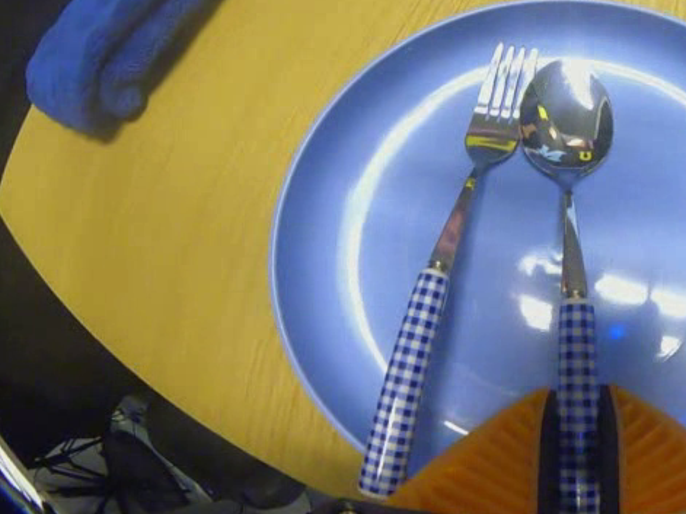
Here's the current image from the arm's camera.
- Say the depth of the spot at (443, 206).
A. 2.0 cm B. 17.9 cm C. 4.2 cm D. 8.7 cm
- B
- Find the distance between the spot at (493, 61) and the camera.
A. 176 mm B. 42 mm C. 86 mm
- A
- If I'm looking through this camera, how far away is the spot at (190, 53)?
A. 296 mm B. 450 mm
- A
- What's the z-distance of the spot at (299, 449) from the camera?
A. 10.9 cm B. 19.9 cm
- B
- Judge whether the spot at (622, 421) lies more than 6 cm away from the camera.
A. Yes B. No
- A
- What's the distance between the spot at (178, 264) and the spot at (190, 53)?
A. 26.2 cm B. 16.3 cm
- B
